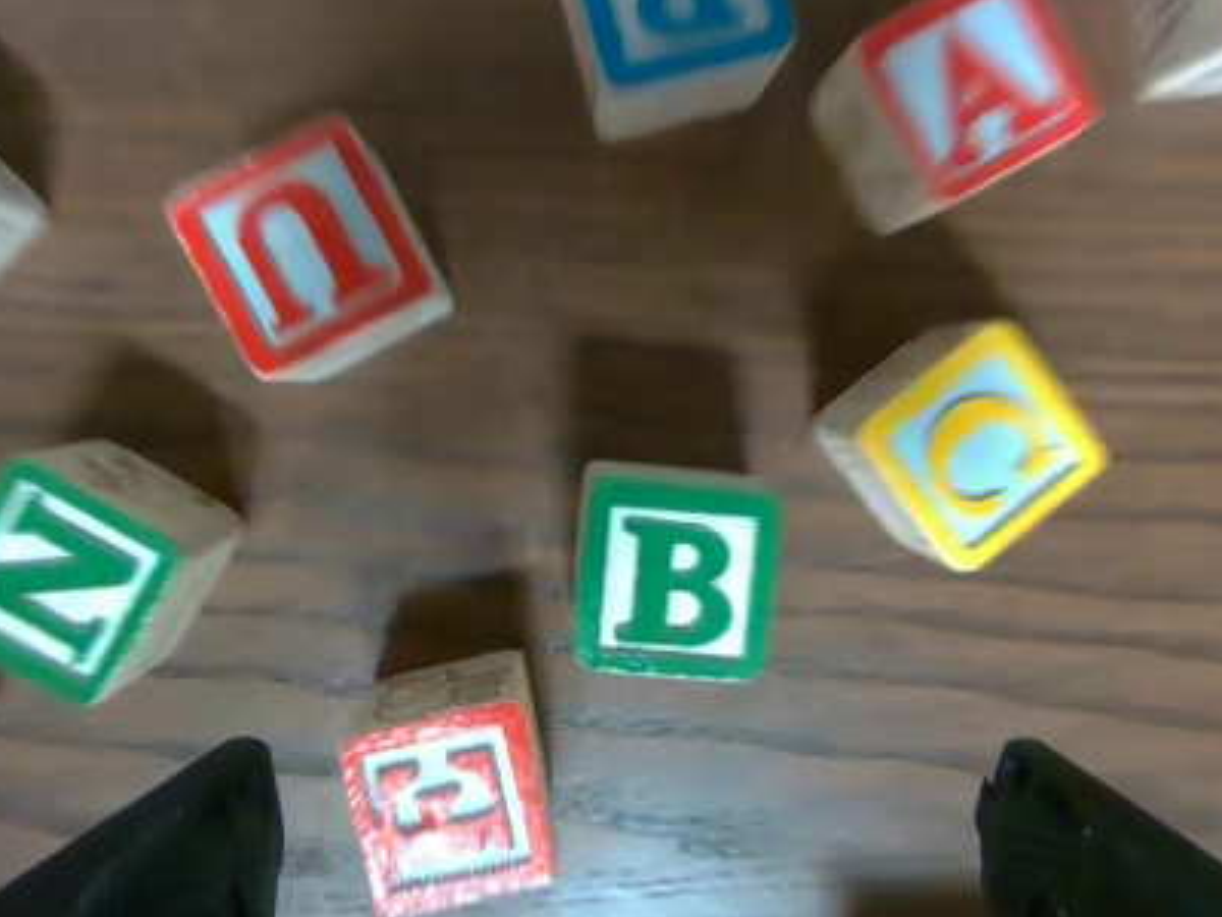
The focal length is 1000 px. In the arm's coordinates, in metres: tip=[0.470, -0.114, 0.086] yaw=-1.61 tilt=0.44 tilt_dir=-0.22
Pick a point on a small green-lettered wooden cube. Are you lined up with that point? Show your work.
Small green-lettered wooden cube: at (682, 524)
Spot straight below the gripper: (585, 658)
Gap right in the image ≈ 0.015 m
Gap up in the image ≈ 0.021 m
Image right, in the arm's axes = (cos(yaw), sin(yaw)) = (cos(-1.61), sin(-1.61)) = (-0.039, -0.999)
Image up, in the arm's axes = (-sin(yaw), cos(yaw)) = (0.999, -0.039)
Move = gap right × image right + gap up × image up = 0.015 × (-0.039, -0.999) + 0.021 × (0.999, -0.039) = (0.020, -0.016) m
Target = tip + move = (0.470, -0.114) + (0.020, -0.016) = (0.490, -0.130) m
Length of the move = √(0.020² + (-0.016)²) = 0.026 m
Lined up (within 0.02 m)? 0.026 ≥ 0.02, so no
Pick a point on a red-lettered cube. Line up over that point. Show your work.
Red-lettered cube: at (444, 750)
Spot straight below the gripper: (585, 658)
Gap right in the image ≈ -0.021 m
Gap up in the image ≈ -0.015 m
Image right, in the arm's axes = (cos(yaw), sin(yaw)) = (cos(-1.61), sin(-1.61)) = (-0.039, -0.999)
Image up, in the arm's axes = (-sin(yaw), cos(yaw)) = (0.999, -0.039)
Move = gap right × image right + gap up × image up = -0.021 × (-0.039, -0.999) + (-0.015) × (0.999, -0.039) = (-0.014, 0.022) m
Target = tip + move = (0.470, -0.114) + (-0.014, 0.022) = (0.456, -0.092) m
Length of the move = √((-0.014)² + 0.022²) = 0.026 m
Already lined up (within 0.02 m)? 0.026 ≥ 0.02, so no
